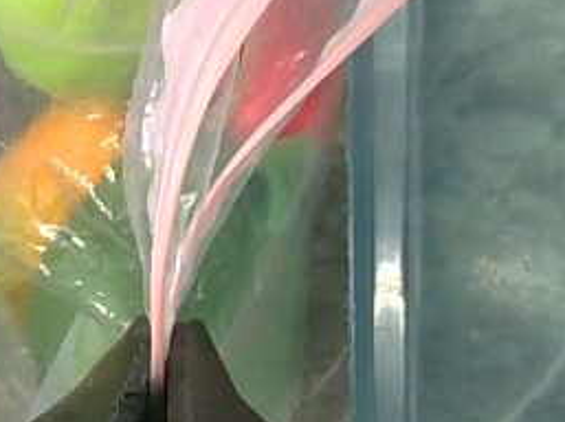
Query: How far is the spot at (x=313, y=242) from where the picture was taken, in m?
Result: 0.292 meters.
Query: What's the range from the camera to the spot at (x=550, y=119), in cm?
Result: Estimated at 24.5 centimeters.
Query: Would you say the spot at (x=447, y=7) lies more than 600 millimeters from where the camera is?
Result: no
